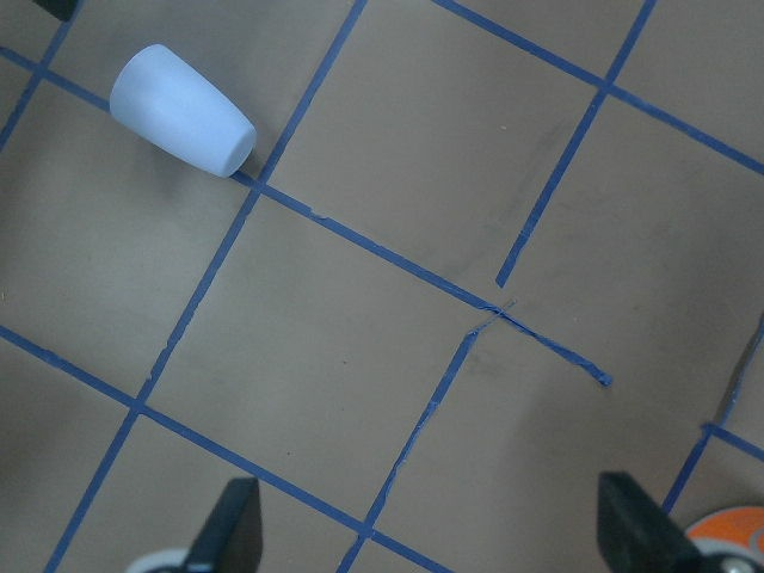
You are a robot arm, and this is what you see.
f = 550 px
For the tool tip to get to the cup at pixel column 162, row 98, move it 19.9 cm left, 18.3 cm up and 31.8 cm forward.
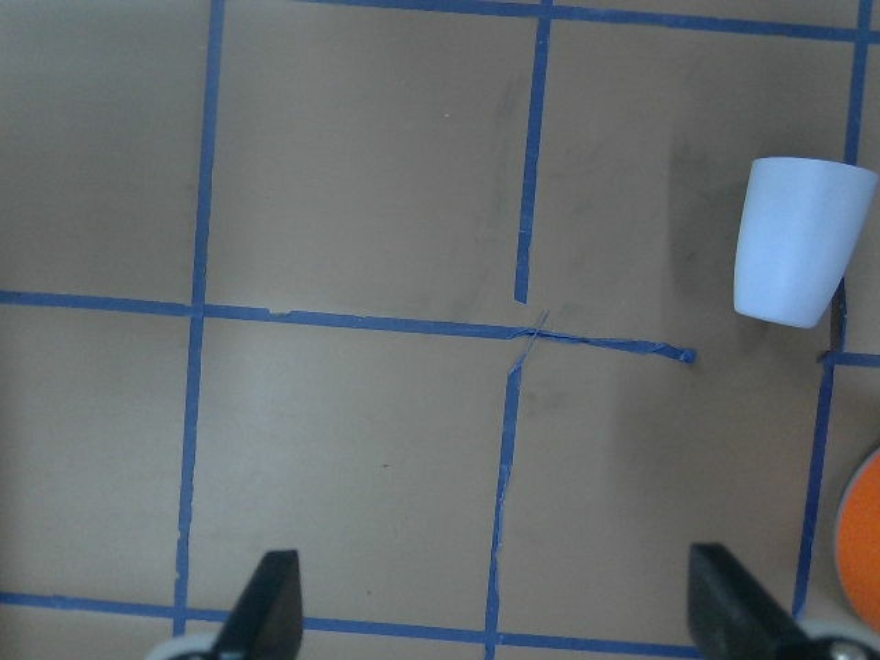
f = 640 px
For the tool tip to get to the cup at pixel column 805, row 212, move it 22.0 cm right, 10.8 cm up and 26.6 cm forward.
